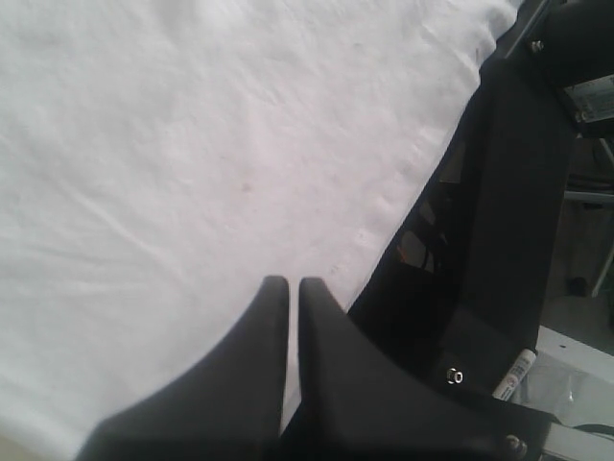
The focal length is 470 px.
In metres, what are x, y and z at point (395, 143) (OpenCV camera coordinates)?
(0.061, -0.044, 0.319)

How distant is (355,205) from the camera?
0.980ft

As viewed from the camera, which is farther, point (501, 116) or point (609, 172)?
point (609, 172)

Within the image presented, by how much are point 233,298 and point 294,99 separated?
4.70 inches

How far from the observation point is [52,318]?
20.9 centimetres

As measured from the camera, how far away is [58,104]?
21.3cm

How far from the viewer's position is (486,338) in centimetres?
42.6

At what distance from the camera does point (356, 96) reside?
0.302 meters

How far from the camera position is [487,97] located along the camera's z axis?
1.181 feet

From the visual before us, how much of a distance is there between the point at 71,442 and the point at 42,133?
135 mm

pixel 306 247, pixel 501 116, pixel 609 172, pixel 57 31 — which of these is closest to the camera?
pixel 57 31

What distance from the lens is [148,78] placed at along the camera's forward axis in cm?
23.5

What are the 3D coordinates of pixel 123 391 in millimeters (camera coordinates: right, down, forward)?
(-84, 84, 221)

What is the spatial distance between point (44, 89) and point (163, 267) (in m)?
0.096

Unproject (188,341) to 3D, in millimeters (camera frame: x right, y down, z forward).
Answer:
(-58, 66, 238)

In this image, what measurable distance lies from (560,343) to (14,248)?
50.4 centimetres

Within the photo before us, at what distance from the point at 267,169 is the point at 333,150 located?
0.159 feet

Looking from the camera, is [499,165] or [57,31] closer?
[57,31]

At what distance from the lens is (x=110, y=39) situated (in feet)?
0.743

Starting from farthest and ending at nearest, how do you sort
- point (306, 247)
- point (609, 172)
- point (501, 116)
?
point (609, 172) → point (501, 116) → point (306, 247)

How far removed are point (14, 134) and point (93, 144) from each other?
31 millimetres

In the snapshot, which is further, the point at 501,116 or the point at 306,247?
the point at 501,116

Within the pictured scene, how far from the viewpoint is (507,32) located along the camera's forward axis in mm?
376
